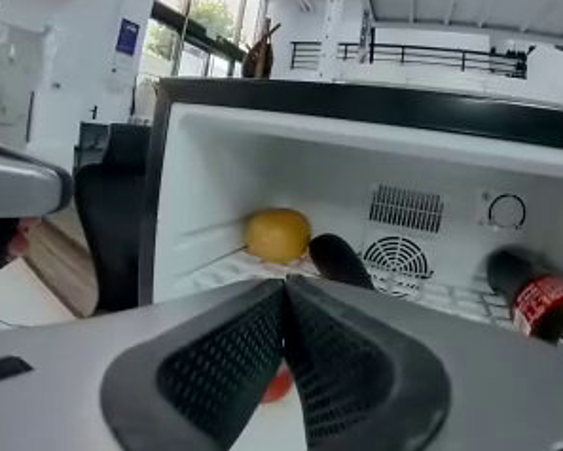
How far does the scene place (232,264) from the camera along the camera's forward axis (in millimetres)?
317

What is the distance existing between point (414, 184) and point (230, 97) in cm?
25.2

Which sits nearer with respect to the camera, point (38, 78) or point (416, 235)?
point (416, 235)

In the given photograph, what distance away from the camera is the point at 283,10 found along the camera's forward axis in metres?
5.49

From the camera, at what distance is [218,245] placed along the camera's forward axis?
310 millimetres

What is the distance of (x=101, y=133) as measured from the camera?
2.87 m

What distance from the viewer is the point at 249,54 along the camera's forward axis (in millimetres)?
1035

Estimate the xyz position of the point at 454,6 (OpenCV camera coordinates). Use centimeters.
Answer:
(69.9, -80.9, 78.7)

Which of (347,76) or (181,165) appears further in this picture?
(347,76)

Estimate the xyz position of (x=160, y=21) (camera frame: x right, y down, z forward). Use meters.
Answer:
(-1.885, -2.914, 3.322)

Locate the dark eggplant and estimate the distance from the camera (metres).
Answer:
(338, 262), 0.290 metres

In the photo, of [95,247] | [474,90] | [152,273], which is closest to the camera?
[152,273]

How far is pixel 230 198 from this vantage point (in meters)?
0.30

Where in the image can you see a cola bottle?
(552, 319)

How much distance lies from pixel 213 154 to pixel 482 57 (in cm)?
673.1

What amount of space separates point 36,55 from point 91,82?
31.69 inches

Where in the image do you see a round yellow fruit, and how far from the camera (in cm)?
[277,234], 30.3 cm

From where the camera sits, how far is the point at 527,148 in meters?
0.12

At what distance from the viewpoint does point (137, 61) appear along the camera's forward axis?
3.11 metres

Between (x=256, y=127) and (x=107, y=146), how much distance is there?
859mm
